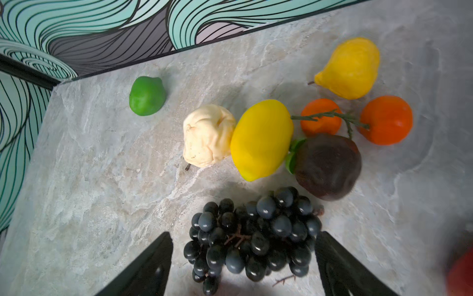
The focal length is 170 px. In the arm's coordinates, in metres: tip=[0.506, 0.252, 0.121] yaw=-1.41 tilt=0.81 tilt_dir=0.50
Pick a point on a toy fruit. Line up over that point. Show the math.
Toy fruit: pixel (260, 144)
Where the gripper would land: (266, 224)
Offset right in the picture ≈ -0.001 m
Offset up in the picture ≈ 0.072 m
Picture right, in the arm's axes = (cos(yaw), sin(yaw)) = (cos(-1.41), sin(-1.41)) = (0.160, -0.987)
Picture up, in the arm's axes = (-sin(yaw), cos(yaw)) = (0.987, 0.160)
Move = offset right × picture right + offset up × picture up = -0.001 × (0.160, -0.987) + 0.072 × (0.987, 0.160) = (0.071, 0.013) m
Goal = tip + move = (0.506, 0.252) + (0.071, 0.013) = (0.577, 0.265) m
Distance to move = √(0.071² + 0.013²) = 0.072 m
Lined up before moving (within 0.02 m)? 0.072 ≥ 0.02, so no
